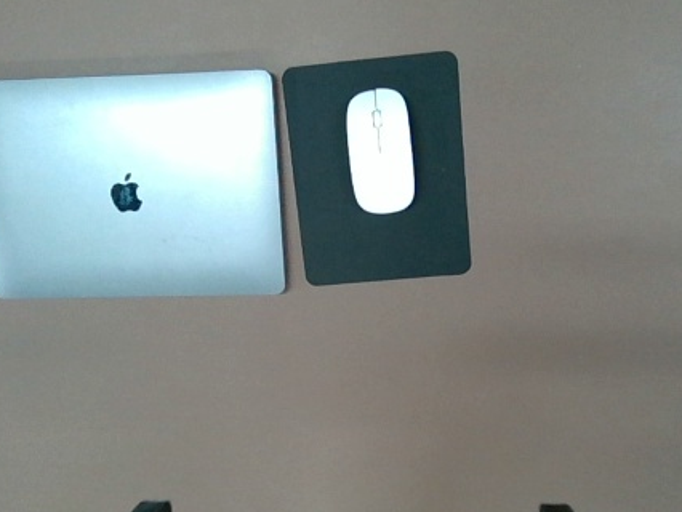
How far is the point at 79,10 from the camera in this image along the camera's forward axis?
613 mm

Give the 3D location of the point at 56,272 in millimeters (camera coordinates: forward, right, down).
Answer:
(652, -286, 18)

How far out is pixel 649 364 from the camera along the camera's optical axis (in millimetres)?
592

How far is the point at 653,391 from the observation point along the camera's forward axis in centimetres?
59.6

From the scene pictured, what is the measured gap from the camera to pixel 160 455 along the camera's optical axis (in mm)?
671

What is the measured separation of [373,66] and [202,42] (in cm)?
16.1

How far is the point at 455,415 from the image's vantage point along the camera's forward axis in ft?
2.050

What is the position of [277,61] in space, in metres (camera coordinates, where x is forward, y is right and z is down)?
(0.597, -0.057, -0.180)

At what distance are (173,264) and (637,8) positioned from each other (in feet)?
1.631

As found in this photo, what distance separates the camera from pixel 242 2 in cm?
59.3

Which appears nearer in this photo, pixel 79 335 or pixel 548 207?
pixel 548 207

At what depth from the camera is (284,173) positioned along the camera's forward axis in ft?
2.005

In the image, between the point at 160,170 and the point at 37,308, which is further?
the point at 37,308

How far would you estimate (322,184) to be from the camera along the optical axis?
23.95 inches

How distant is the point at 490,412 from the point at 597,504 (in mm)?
157

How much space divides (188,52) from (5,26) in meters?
0.174

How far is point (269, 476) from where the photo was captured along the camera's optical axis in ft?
2.162

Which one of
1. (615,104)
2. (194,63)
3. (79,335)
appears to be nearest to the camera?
(615,104)

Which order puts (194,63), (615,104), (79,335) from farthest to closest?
(79,335) → (194,63) → (615,104)

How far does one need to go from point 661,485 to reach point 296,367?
0.403 metres

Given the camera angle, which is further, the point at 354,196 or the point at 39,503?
the point at 39,503

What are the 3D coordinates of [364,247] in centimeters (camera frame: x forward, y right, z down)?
(61.2, 2.4, -0.8)

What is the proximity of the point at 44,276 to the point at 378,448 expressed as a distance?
385mm
